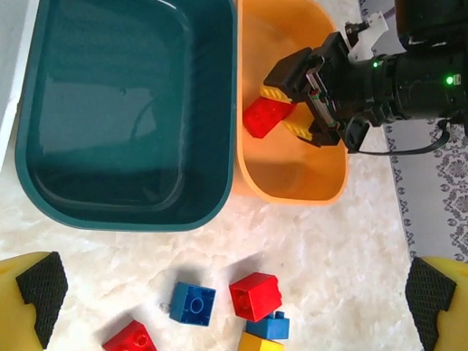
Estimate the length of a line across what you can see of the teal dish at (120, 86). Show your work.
Actual span ≈ 16.9 cm
Edge pixels: (26, 72), (233, 80)
Span in the image = √((233 − 26)² + (80 − 72)²) = 207 px
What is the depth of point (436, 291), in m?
0.08
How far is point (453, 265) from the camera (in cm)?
8.2
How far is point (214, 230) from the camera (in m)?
0.37
